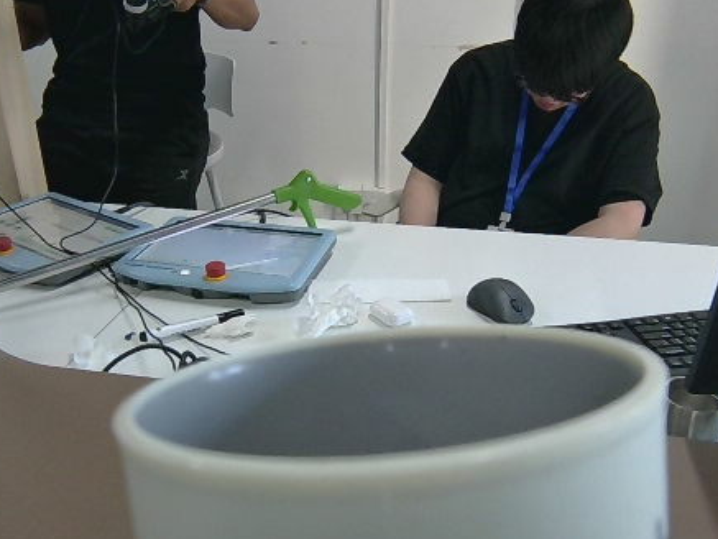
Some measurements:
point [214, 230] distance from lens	1.3 m
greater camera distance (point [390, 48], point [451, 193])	point [390, 48]
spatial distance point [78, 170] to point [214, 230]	0.6 m
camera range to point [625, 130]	1.5 m
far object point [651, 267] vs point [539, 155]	point [539, 155]
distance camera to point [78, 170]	1.7 m
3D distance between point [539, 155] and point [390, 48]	1.0 m
